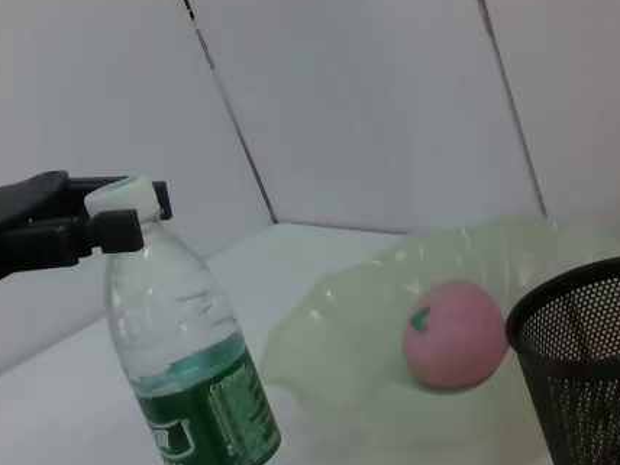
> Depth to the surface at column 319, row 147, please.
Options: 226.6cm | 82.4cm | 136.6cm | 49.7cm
82.4cm
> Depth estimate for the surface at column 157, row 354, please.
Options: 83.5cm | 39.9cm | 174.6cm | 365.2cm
39.9cm
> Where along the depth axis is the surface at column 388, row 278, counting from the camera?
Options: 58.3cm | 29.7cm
58.3cm
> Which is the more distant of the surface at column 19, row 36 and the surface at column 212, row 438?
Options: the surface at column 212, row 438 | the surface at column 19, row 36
the surface at column 19, row 36
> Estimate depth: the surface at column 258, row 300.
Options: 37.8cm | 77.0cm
77.0cm
